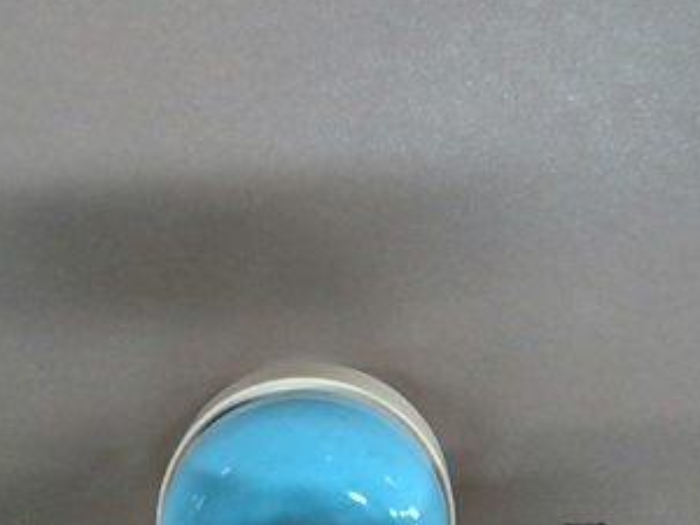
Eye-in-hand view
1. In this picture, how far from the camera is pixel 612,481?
Estimated at 8.0 inches.
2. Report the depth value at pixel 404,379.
Close to 8.0 inches.
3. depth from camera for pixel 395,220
7.8 inches or so.
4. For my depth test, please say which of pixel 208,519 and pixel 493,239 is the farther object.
It's pixel 493,239.
